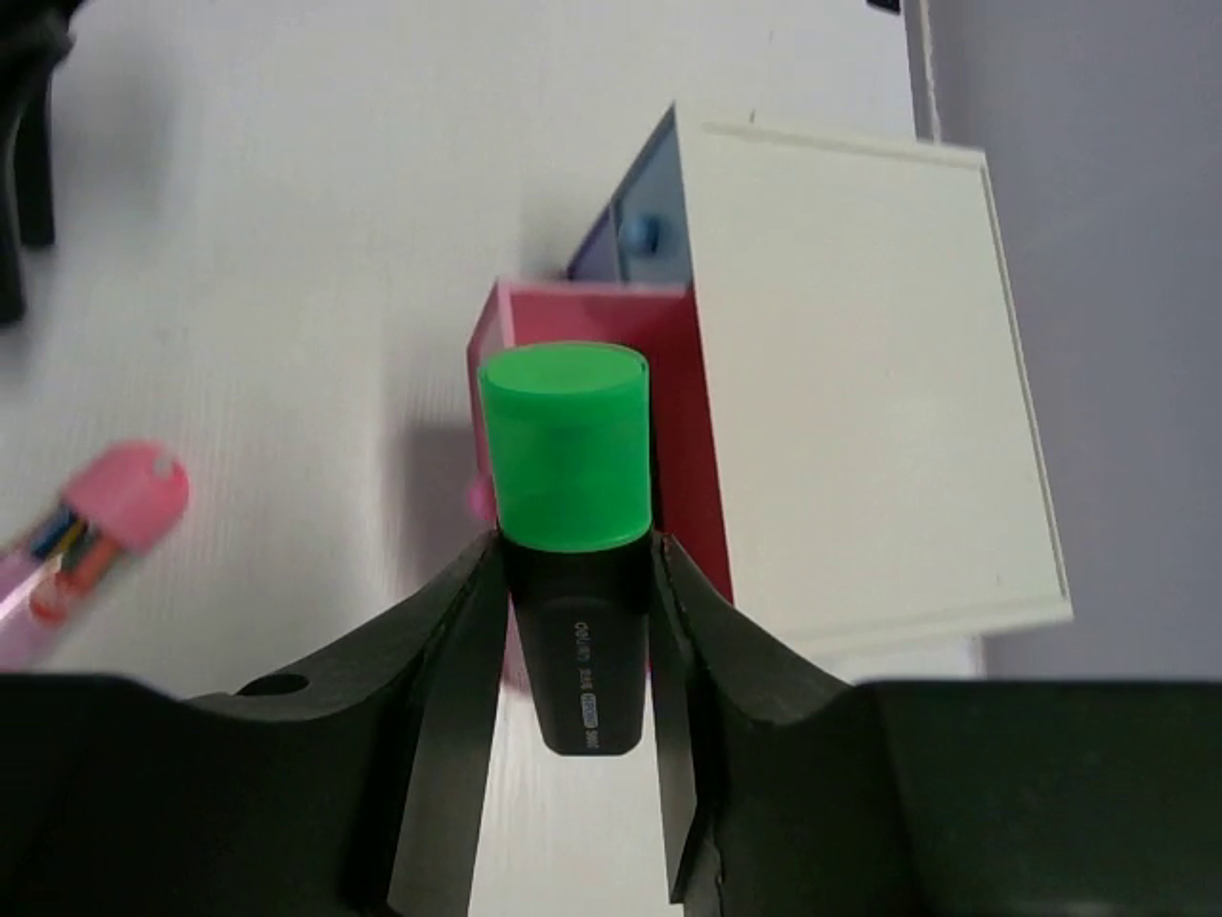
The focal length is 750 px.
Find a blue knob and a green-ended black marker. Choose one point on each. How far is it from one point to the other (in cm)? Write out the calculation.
Blue knob: at (638, 230), depth: about 33.2 cm
Green-ended black marker: at (566, 405), depth: about 11.4 cm
Offset in the image plane: about 9.9 cm
Depth offset = 33.2 - 11.4 = 21.8 cm
Distance = sqrt(offset in the image plane^2 + depth offset^2) = sqrt(9.9^2 + 21.8^2) = 23.9 cm
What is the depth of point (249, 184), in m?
0.398
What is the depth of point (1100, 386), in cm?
45.6
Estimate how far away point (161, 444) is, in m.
0.361
